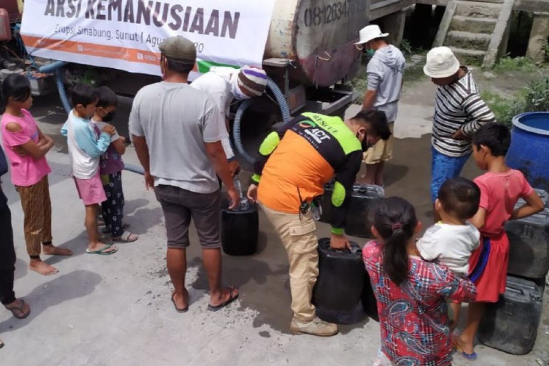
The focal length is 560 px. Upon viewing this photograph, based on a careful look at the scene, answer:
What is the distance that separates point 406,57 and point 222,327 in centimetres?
864

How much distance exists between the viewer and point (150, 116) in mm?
3371

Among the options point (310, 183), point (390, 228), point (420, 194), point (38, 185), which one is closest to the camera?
point (390, 228)

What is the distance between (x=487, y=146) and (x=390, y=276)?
122cm

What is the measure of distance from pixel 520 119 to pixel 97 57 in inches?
178

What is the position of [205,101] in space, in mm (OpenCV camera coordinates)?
(-408, -480, 3310)

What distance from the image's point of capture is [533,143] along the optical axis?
4.50 metres

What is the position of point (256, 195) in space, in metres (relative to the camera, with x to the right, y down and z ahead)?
(-0.12, 0.08, 3.67)

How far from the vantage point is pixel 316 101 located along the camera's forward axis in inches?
257

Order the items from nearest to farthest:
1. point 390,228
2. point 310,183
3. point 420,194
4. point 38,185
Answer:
point 390,228 < point 310,183 < point 38,185 < point 420,194

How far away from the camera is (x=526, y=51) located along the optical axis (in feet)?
37.1

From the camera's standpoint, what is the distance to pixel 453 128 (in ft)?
14.3

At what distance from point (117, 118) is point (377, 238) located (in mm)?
6078

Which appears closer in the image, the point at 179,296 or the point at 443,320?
the point at 443,320

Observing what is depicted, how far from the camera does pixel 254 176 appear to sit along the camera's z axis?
3.70 metres

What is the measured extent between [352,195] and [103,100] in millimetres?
2172

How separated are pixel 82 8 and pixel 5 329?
4.02 m

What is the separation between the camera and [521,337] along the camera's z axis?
3425mm

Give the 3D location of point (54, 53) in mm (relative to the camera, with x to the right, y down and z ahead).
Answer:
(-2662, -1571, 6761)

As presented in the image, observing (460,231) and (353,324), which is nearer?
(460,231)

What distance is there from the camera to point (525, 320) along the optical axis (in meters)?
3.38

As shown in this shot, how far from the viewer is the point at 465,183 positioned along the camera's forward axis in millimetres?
2661

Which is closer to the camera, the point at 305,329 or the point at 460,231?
the point at 460,231
